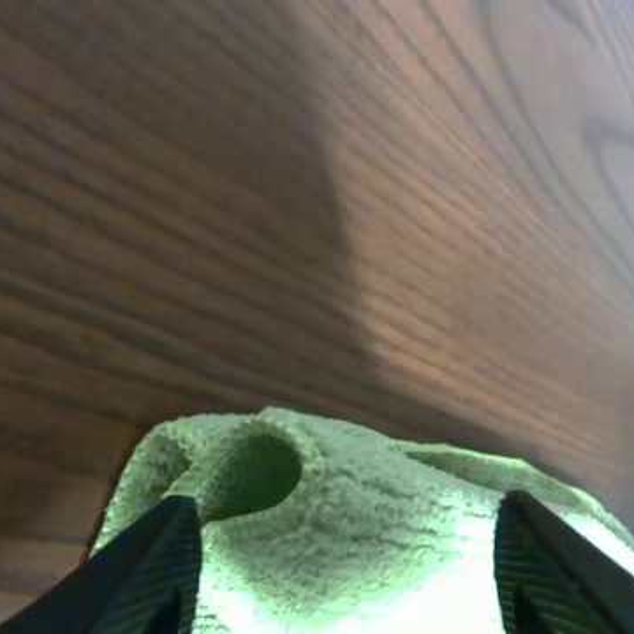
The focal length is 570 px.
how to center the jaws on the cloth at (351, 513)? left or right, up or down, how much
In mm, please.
Right: 3 mm, up: 1 mm
